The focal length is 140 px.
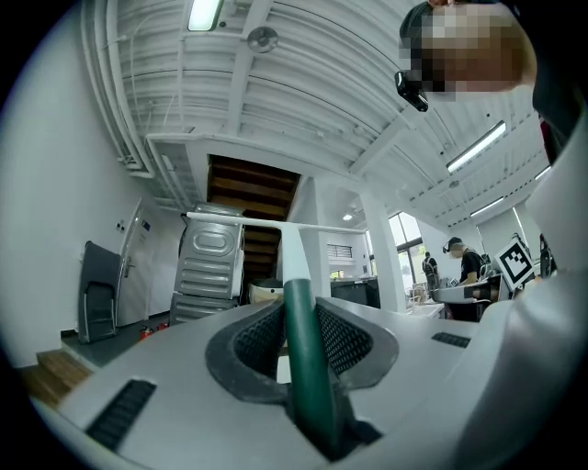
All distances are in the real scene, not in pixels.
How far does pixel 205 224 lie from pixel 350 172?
1.978 m

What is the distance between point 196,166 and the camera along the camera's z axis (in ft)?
4.809

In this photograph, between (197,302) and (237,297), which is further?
(237,297)

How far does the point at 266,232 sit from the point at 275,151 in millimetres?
1448

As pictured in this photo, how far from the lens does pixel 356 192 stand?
6.819ft

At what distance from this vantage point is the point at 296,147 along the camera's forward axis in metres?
1.557

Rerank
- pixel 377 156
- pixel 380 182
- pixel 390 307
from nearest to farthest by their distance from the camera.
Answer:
pixel 390 307
pixel 377 156
pixel 380 182

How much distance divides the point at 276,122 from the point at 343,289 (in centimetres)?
202.8

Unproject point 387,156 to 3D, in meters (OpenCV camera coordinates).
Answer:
(1.363, -1.143, 1.674)

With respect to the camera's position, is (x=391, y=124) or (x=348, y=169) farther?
(x=348, y=169)

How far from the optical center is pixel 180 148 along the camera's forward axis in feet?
4.619

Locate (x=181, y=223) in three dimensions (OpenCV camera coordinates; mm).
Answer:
(-2563, -225, 2613)

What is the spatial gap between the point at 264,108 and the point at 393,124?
4.929ft

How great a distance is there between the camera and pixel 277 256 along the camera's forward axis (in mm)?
2848

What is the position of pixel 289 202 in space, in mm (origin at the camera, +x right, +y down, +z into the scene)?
(-81, -486, 2125)

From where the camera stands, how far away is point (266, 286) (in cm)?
170.5

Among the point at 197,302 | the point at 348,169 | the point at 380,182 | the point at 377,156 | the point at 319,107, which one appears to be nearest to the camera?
the point at 197,302

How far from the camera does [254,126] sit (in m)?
1.331

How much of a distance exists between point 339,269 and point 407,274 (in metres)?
3.720

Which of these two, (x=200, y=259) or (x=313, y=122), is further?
(x=313, y=122)

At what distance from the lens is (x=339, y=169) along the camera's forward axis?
174.1 centimetres

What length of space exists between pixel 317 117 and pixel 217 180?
151.1 centimetres

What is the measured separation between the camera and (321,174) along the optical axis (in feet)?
5.765
